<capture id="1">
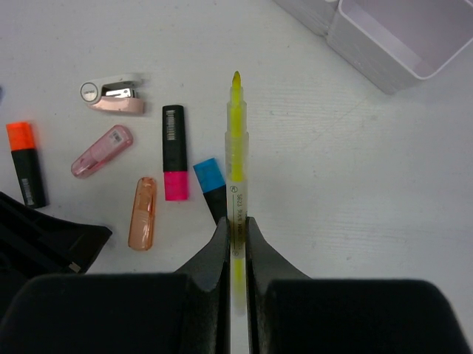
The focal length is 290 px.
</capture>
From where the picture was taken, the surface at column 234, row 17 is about 12.2 in away.
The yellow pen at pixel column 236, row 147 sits 4.7 in from the camera.
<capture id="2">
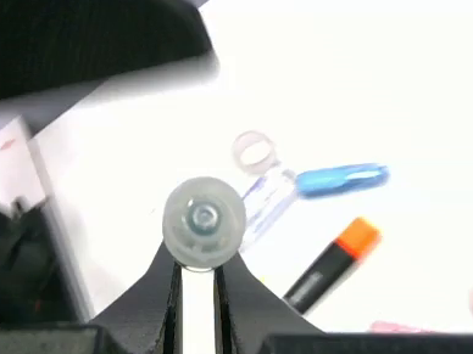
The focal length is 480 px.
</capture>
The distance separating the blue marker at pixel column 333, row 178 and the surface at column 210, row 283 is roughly 6.3 in.
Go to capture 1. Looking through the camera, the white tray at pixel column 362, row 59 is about 10.6 in away.
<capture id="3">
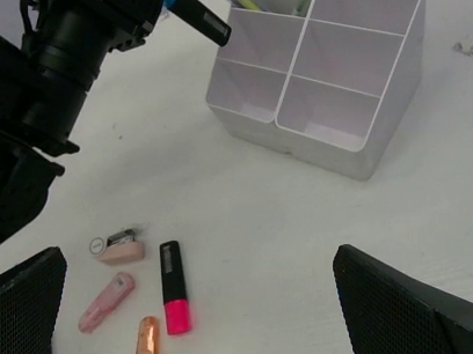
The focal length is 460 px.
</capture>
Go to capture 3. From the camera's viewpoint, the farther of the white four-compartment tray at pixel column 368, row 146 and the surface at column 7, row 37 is the surface at column 7, row 37.
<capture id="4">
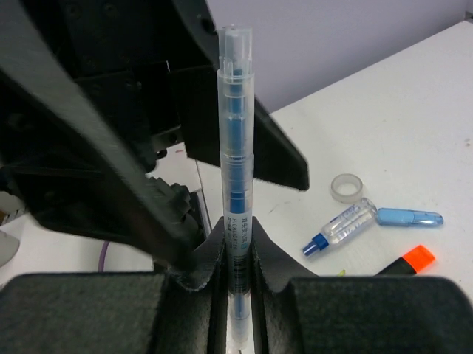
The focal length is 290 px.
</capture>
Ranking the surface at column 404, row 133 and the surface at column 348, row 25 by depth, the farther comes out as the surface at column 348, row 25.
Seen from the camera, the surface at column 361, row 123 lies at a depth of 22.8 in.
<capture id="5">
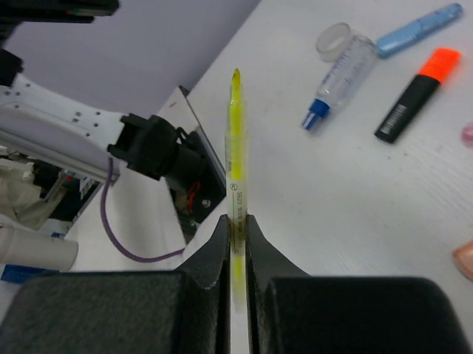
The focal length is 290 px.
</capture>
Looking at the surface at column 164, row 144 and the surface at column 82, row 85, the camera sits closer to the surface at column 164, row 144.
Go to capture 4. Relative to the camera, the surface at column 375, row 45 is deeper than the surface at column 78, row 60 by 22.7 in.
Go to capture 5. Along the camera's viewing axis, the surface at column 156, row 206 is 22.6 in out.
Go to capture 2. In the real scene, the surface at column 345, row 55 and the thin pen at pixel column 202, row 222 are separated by 19.5 in, point to point.
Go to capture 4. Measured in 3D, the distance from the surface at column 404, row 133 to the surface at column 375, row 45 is 11.6 in.
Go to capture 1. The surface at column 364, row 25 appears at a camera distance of 11.3 in.
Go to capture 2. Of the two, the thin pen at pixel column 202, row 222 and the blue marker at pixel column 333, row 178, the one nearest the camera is the thin pen.
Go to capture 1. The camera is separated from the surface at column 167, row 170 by 12.5 in.
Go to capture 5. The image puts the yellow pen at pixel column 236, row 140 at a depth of 4.6 in.
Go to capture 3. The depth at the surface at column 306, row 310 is 17.6 in.
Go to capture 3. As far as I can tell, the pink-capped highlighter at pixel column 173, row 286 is 19.3 in from the camera.
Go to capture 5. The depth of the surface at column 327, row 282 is 1.3 in.
